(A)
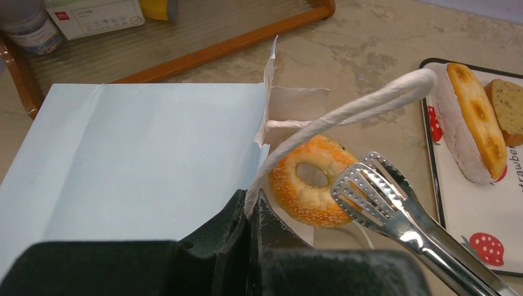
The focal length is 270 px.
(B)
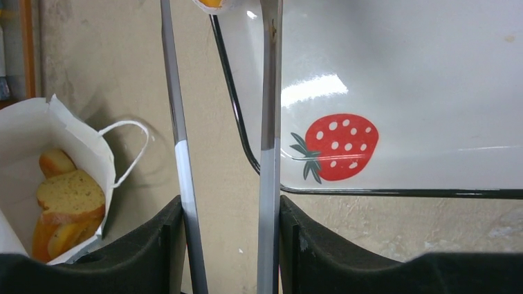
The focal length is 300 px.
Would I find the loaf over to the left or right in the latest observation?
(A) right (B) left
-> (B) left
